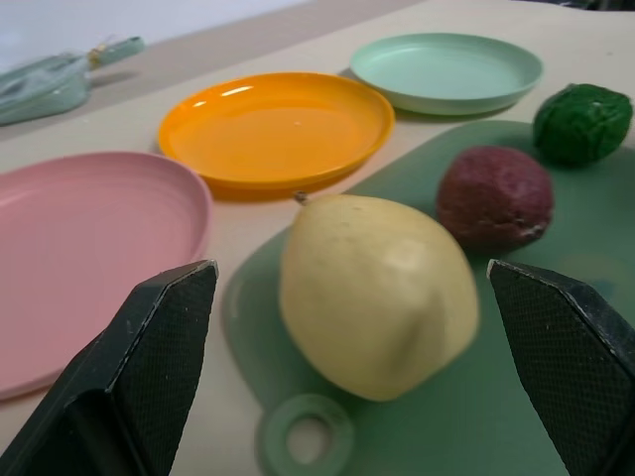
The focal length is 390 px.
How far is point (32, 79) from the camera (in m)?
0.46
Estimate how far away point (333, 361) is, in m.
0.13
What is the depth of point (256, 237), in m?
0.24
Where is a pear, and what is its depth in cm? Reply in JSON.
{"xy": [380, 299], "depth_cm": 12.6}
